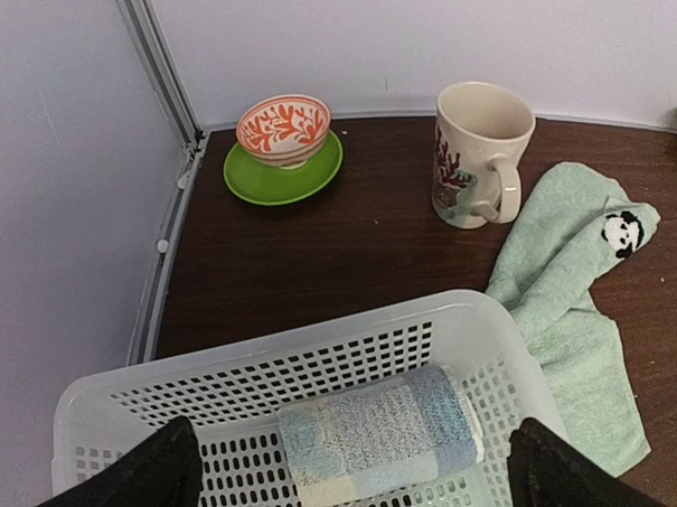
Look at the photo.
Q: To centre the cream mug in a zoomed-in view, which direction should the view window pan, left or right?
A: right
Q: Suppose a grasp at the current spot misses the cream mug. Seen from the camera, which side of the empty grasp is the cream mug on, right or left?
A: right
